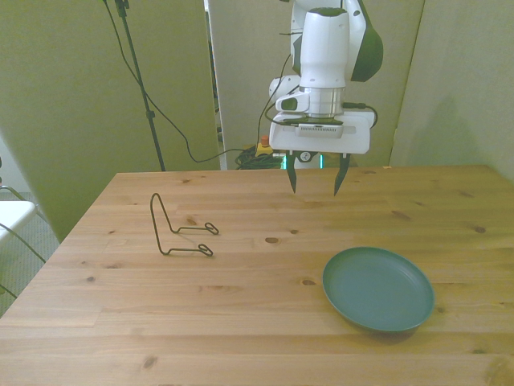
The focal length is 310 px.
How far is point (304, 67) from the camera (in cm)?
56.7
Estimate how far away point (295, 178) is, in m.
0.671
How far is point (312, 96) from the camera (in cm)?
56.8
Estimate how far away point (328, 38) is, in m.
0.525
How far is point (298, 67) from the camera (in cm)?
61.0
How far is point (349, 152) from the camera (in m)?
0.625
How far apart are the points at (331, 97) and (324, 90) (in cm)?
1.9
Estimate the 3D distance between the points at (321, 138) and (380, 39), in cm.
22.4
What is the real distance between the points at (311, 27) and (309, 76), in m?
0.078
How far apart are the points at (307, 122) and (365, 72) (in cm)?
15.6
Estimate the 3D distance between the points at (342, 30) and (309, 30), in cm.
5.5
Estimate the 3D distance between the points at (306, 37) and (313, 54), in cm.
3.3
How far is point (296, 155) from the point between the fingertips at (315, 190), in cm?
9.2
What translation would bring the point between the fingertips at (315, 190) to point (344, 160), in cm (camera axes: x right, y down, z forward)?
4.9, -6.1, -5.1
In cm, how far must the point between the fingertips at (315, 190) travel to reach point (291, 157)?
9.4
